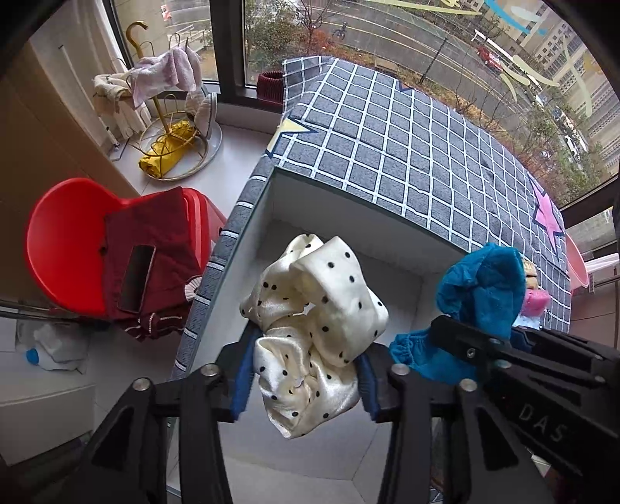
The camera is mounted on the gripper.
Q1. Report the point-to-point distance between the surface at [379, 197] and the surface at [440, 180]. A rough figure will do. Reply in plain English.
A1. Looks like 5 in.

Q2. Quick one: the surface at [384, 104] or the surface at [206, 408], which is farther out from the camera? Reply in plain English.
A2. Probably the surface at [384, 104].

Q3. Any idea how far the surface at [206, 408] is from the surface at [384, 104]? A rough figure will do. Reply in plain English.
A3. It comes to 18 in.

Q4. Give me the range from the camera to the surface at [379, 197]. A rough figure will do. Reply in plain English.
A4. Somewhere near 11 in.

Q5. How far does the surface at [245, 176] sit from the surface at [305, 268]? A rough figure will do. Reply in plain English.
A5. That's roughly 36 in.

